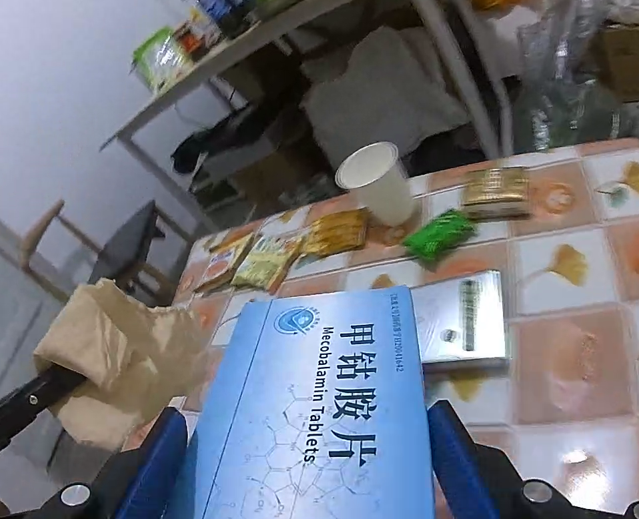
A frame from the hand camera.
The straight-line distance between the green packet near x=441, y=233 and the silver box near x=468, y=323 is 5.0 in.
From the viewpoint of this photo, the blue medicine box near x=321, y=456 is 3.9 in away.
The real-world distance between the point at x=576, y=150 and the gold packet near x=498, y=189 is approximately 5.2 in.
When the green packet near x=441, y=233 and the silver box near x=468, y=323 are compared by camera distance, the farther is the green packet.
Weighing the point at x=75, y=391 against the point at x=576, y=150 for camera distance, the nearer is the point at x=75, y=391.
Checking the gold packet near x=498, y=189 against the point at x=503, y=143, the farther from the camera turns out to be the point at x=503, y=143.
The estimated depth of the point at x=533, y=252 from the camera is 14.3 in.
The point at x=15, y=252 lies at roughly 59.5 in from the camera.
